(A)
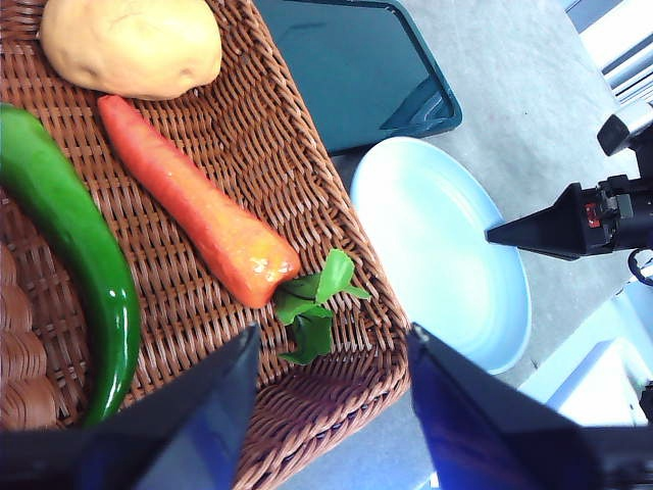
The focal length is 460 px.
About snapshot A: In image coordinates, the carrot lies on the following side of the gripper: left.
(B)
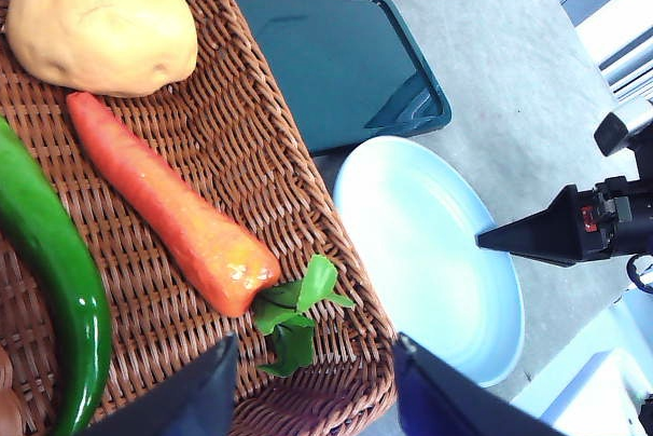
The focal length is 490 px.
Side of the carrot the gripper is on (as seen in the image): right
